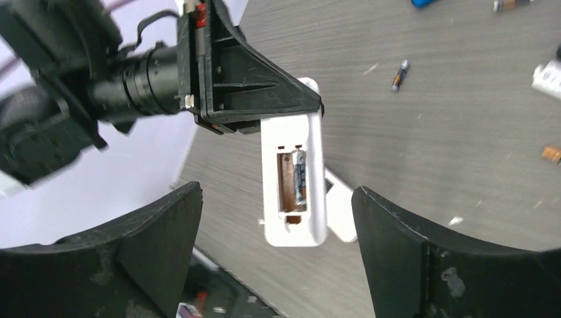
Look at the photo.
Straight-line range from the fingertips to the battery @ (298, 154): 74 millimetres.
